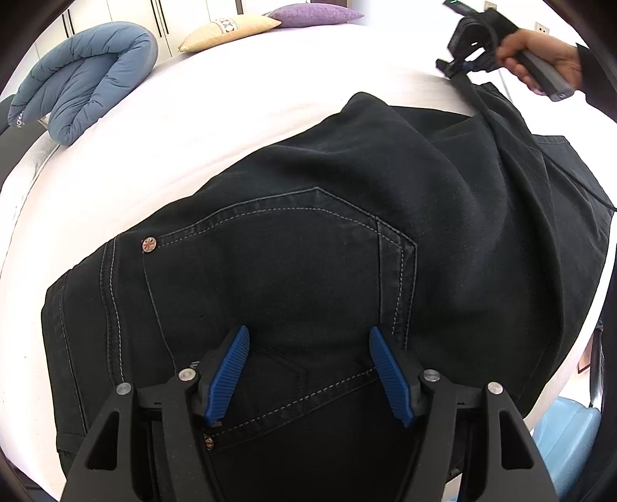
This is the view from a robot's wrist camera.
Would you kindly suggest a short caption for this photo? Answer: Gripper reaching for dark denim
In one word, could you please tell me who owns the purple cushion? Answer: Unknown
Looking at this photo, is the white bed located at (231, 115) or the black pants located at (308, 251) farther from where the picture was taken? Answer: white bed
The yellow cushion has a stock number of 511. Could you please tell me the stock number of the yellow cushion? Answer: The yellow cushion's stock number is 511.
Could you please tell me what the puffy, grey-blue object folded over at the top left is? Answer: A folded quilt or comforter
